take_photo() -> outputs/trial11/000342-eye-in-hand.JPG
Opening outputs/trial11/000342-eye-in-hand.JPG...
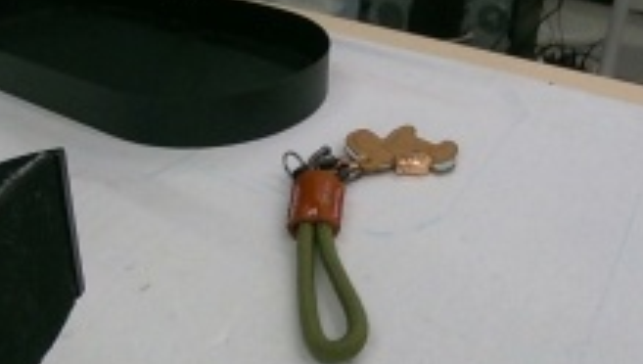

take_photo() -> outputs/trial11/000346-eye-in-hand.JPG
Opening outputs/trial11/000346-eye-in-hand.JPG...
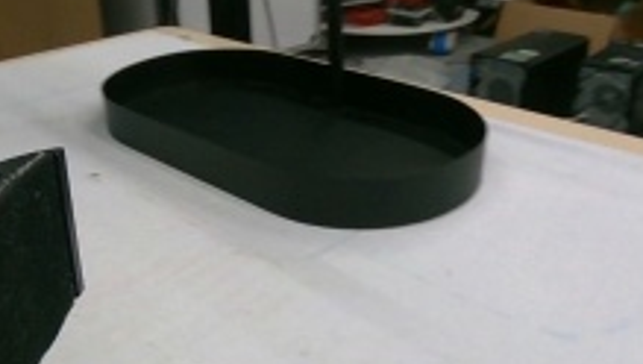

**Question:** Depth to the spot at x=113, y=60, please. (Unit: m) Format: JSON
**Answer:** {"answer_m": 0.634}

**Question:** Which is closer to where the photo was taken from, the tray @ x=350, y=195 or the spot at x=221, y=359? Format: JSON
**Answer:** {"answer": "spot at x=221, y=359"}

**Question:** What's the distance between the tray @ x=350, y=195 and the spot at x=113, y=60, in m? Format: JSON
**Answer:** {"answer_m": 0.403}

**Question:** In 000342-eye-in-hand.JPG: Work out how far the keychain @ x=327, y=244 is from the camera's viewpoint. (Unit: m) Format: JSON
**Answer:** {"answer_m": 0.252}

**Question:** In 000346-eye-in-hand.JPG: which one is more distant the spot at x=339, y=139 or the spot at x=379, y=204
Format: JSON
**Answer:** {"answer": "spot at x=339, y=139"}

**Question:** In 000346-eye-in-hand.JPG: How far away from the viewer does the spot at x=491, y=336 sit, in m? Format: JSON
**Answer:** {"answer_m": 0.260}

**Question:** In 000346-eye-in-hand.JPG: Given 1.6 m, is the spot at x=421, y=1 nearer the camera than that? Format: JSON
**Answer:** {"answer": false}

